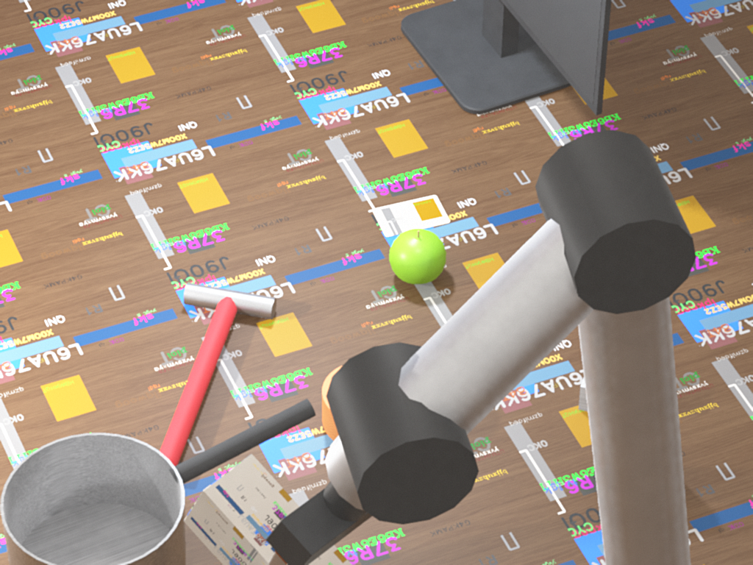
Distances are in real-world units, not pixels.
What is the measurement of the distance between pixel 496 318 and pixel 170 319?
1.05 meters

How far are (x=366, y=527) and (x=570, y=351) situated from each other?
37.3cm

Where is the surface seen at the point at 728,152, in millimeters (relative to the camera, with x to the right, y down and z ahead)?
(454, -168, 3725)

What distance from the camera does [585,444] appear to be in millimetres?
3354

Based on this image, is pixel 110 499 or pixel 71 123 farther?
pixel 71 123

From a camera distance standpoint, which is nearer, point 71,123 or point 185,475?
point 185,475

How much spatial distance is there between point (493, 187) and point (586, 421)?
418mm

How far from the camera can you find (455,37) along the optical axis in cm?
387.2

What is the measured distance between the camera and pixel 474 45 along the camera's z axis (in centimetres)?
385.9

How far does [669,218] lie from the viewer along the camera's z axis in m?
2.46

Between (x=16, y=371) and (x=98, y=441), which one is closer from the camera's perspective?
(x=98, y=441)

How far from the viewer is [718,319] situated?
350.5 centimetres

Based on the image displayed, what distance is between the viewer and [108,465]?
10.608 ft

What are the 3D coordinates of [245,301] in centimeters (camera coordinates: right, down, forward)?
(-15.8, 2.3, 348.4)

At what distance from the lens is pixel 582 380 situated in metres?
3.38

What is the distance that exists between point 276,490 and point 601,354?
0.35 m

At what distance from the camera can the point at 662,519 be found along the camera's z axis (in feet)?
9.04
